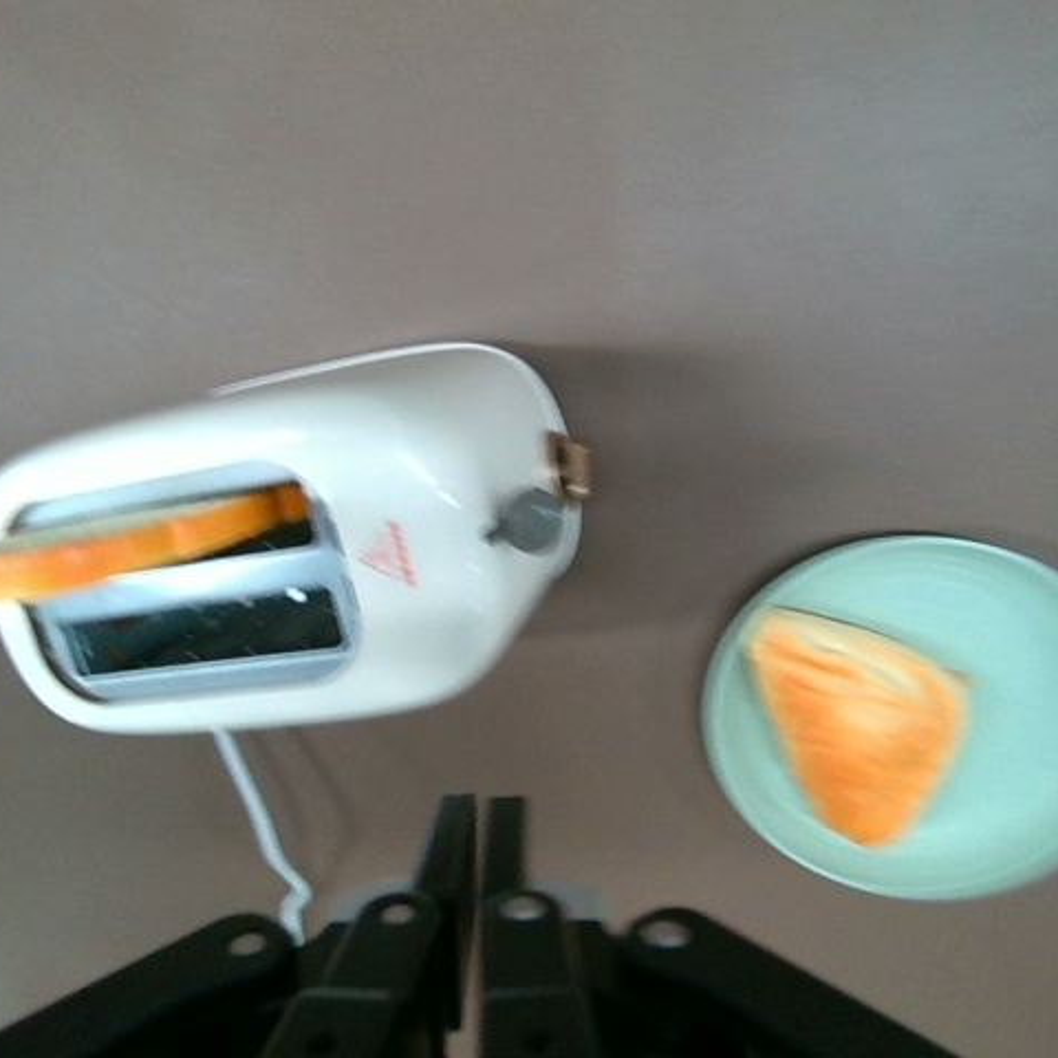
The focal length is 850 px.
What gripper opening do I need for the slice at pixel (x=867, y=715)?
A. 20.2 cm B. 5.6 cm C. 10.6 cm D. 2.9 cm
C
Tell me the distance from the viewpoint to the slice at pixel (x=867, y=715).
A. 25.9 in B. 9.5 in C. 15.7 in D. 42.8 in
C
